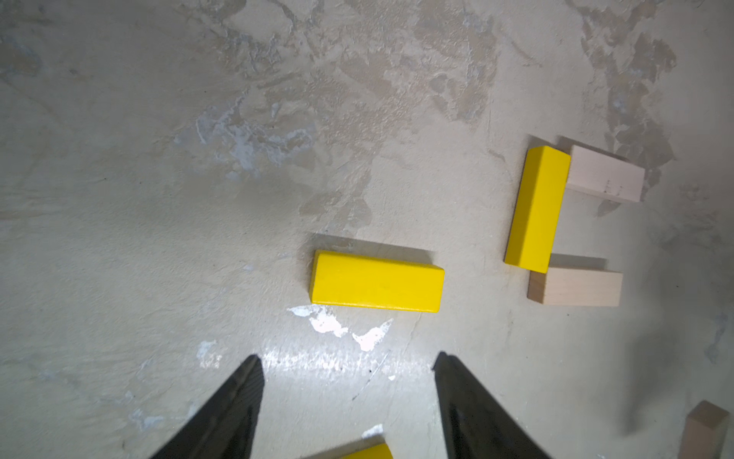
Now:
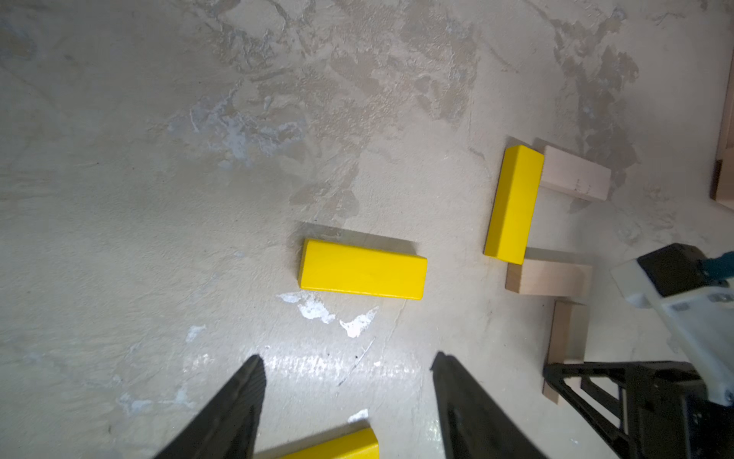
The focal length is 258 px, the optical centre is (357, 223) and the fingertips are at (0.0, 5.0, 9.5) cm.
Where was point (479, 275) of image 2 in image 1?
[499, 285]
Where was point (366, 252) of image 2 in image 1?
[379, 264]
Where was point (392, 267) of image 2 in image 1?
[407, 278]
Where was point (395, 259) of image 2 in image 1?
[409, 270]
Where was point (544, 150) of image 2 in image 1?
[571, 150]
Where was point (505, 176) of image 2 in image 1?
[528, 178]
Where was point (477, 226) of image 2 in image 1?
[497, 233]
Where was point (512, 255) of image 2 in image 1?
[535, 263]
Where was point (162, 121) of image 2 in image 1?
[168, 133]
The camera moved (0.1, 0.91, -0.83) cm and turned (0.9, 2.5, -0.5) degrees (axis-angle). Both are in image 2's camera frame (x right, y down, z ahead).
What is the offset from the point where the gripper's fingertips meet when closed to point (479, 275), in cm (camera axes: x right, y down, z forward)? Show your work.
Match in image 1: (499, 285)
Lens distortion: small, but non-square pixels can throw off triangulation
Depth by eye ~ 22.6 cm
Right of the camera ~ 10.7 cm
Down from the camera ~ 4.3 cm
From the fingertips = (right, down, depth) - fingertips = (10.7, 4.3, 22.6) - (0.0, 5.0, 9.5) = (10.7, -0.7, 13.1) cm
If I closed now, would that point be between the fingertips? no
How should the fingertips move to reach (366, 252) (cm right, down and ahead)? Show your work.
Match in image 1: (379, 264)
Lens distortion: small
Corrected for the turn = (379, 264) rotated by (-0.9, -2.5, 0.5) degrees = (367, 268)
Parallax in y = 268 - 252 = 16 px
Pixels from centre = 268 - 223 = 45 px
Depth = (focal length * move down - pixels from centre * move ahead) / parallax = (258 * 0.91 - 45 * (-0.83)) / 16 = (234.78 - (-37.35)) / 16 = 272.13 / 16 = 17.0 cm
Right of the camera = (x - centre x) * depth / focal length = (366 - 357) * 17.0 / 258 = 0.6 cm
Down from the camera = (y - centre y) * depth / focal length = (252 - 223) * 17.0 / 258 = 1.9 cm
From the fingertips = (right, down, depth) - fingertips = (0.6, 1.9, 17.0) - (0.0, 5.0, 9.5) = (0.6, -3.1, 7.5) cm
If I closed now, would that point be between the fingertips? no
